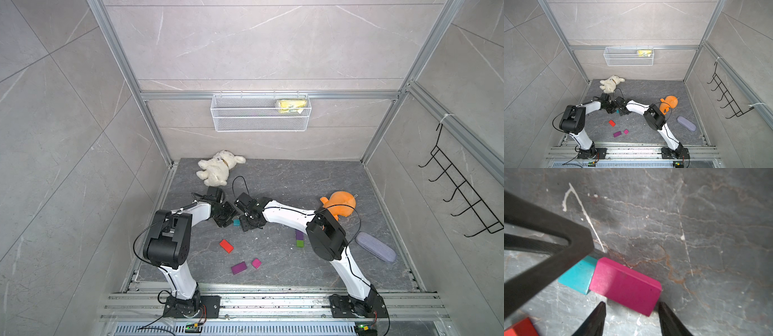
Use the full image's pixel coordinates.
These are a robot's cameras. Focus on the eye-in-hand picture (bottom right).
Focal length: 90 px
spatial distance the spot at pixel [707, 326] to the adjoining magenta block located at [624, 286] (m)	0.095
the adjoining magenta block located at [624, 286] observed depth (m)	0.081
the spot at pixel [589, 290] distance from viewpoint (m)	0.087
